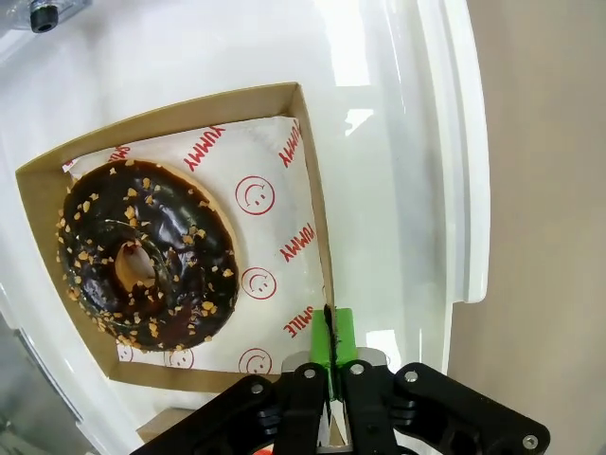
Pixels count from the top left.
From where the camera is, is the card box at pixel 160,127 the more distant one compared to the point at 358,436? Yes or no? yes
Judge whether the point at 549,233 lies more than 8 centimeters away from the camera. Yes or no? yes
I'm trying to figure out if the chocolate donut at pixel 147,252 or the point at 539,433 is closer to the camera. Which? the point at 539,433
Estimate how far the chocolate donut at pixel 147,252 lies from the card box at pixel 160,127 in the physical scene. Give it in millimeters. roughly 53 millimeters
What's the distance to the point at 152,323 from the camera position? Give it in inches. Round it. roughly 5 inches
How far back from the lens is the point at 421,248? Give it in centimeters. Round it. roughly 15 centimeters
